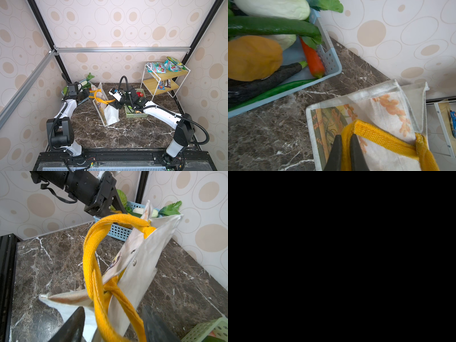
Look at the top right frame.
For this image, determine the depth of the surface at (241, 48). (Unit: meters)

roughly 0.135 m

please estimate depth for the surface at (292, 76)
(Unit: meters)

roughly 0.249 m

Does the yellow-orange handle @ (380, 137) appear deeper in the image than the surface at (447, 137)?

no

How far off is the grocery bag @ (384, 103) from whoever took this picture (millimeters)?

roughly 104 mm

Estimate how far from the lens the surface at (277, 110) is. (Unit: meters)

roughly 0.220 m

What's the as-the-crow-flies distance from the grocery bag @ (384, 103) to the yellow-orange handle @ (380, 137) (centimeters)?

roughly 3.4 cm

